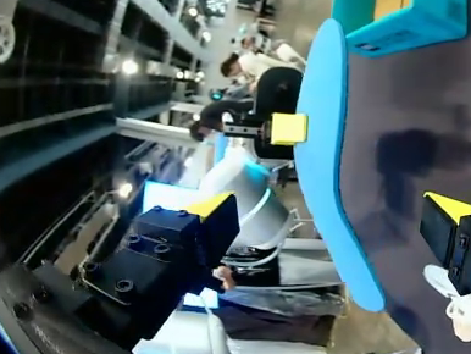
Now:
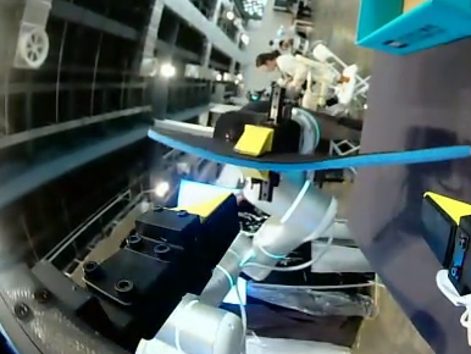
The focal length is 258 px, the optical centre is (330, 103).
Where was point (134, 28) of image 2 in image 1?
[98, 22]
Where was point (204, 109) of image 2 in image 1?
[164, 107]
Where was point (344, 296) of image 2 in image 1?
[314, 295]
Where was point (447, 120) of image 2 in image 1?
[419, 121]
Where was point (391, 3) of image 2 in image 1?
[362, 5]
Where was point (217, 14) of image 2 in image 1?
[180, 9]
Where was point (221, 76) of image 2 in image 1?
[182, 73]
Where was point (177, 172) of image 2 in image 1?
[140, 173]
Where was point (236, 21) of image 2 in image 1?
[198, 17]
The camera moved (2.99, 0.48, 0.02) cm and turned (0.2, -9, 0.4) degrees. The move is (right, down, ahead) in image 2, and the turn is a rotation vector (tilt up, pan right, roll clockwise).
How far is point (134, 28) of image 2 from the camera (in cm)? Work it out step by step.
In image 1: (98, 22)
Lens distortion: too large to triangulate
Estimated depth ≈ 430.0 cm
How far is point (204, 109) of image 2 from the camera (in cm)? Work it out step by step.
In image 1: (164, 107)
Lens distortion: too large to triangulate
Estimated depth ≈ 672.9 cm
